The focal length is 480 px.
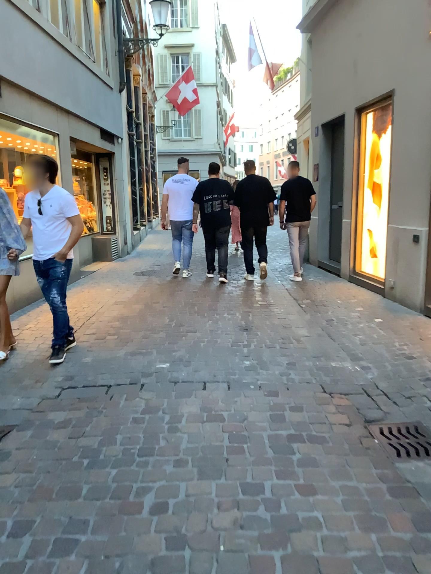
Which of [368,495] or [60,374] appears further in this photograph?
[60,374]

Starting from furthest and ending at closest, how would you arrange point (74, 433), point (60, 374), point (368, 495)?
1. point (60, 374)
2. point (74, 433)
3. point (368, 495)

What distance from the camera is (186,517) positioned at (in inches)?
73.9

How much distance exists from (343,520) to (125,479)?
1.01m

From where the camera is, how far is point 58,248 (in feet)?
12.8

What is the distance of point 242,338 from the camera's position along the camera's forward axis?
4434 mm

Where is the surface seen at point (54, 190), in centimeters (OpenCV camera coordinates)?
(-131, -73, 391)

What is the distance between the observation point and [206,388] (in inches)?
128

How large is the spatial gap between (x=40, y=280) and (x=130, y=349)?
0.93 metres

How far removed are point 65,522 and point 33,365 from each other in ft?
6.87

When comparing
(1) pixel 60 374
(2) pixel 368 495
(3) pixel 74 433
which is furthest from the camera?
(1) pixel 60 374

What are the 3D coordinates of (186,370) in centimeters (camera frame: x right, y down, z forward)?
(-21, 68, 363)

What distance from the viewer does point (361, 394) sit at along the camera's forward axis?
3156 mm

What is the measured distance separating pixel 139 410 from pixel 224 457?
26.0 inches

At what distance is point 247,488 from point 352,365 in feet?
6.18

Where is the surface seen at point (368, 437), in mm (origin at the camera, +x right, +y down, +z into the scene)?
(831, 848, 2596)

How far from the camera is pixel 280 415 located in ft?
9.11

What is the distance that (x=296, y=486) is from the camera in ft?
6.91

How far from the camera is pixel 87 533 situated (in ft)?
6.28

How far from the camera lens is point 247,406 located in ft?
9.57

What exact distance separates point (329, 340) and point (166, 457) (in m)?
2.42
